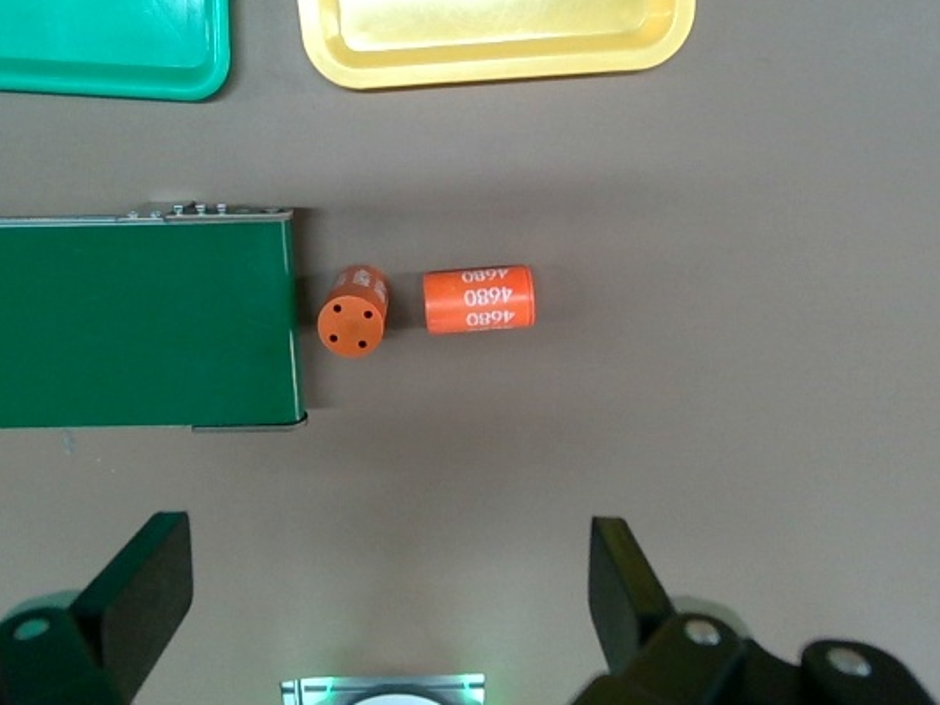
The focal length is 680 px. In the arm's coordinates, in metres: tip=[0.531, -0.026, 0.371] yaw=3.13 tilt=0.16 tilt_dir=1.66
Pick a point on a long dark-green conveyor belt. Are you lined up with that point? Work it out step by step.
Long dark-green conveyor belt: pixel (78, 322)
Where the gripper would land: (414, 233)
Error right in the picture ≈ -0.232 m
Error up in the picture ≈ -0.045 m
Picture right, in the arm's axes = (cos(yaw), sin(yaw)) = (cos(3.13), sin(3.13)) = (-1.000, 0.012)
Picture up, in the arm's axes = (-sin(yaw), cos(yaw)) = (-0.012, -1.000)
Move = error right × picture right + error up × picture up = -0.232 × (-1.000, 0.012) + (-0.045) × (-0.012, -1.000) = (0.233, 0.042) m
Target = tip + move = (0.531, -0.026) + (0.233, 0.042) = (0.764, 0.016) m
Length of the move = √(0.233² + 0.042²) = 0.237 m
Lined up (within 0.02 m)? 0.237 ≥ 0.02, so no
